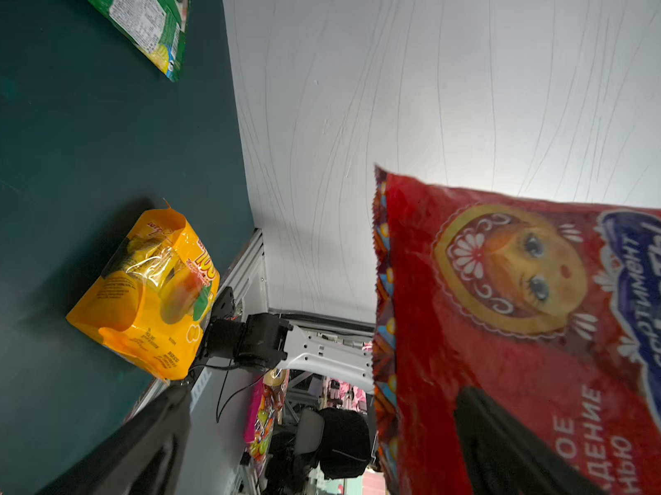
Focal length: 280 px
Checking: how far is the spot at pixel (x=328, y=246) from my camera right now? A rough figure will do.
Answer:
Its depth is about 75 centimeters.
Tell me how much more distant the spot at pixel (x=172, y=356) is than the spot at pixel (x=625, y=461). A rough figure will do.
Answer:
Just about 20 centimeters.
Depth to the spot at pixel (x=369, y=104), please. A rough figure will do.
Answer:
It's roughly 56 centimeters from the lens.
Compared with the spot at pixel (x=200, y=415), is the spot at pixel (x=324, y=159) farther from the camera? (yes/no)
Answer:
Yes.
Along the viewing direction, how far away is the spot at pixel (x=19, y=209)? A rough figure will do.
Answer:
The camera is 20 centimeters from the spot at pixel (x=19, y=209).
